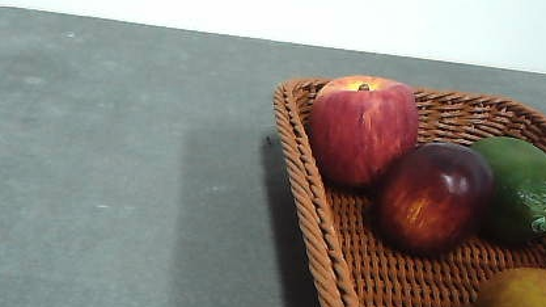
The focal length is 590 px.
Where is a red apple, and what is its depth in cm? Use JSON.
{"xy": [364, 129], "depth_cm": 36.1}
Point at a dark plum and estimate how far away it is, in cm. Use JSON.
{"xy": [430, 198], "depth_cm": 31.9}
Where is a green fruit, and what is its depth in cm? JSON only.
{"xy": [521, 189], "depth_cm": 33.9}
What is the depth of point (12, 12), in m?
0.694
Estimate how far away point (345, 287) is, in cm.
23.0
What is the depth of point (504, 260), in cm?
35.3
